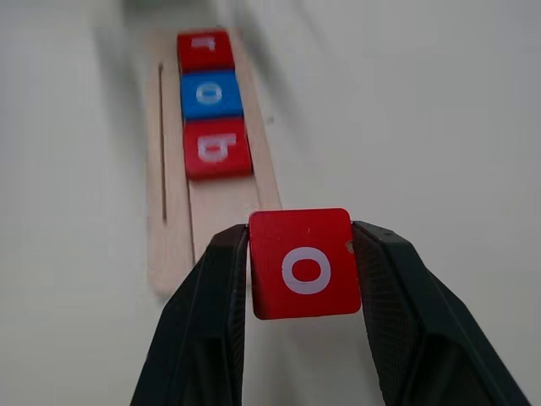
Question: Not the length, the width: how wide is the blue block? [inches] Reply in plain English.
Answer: I'd say 1 inch.

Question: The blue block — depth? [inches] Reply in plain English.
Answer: Roughly 7 inches.

